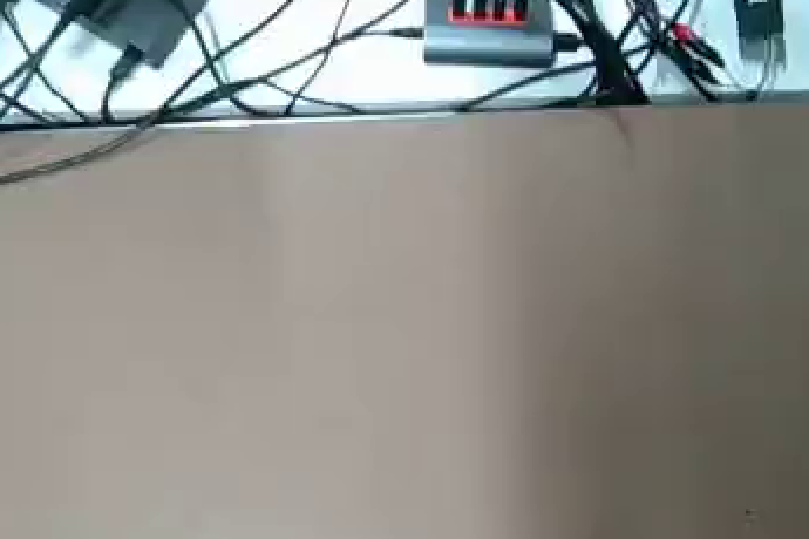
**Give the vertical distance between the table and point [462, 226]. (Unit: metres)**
0.000

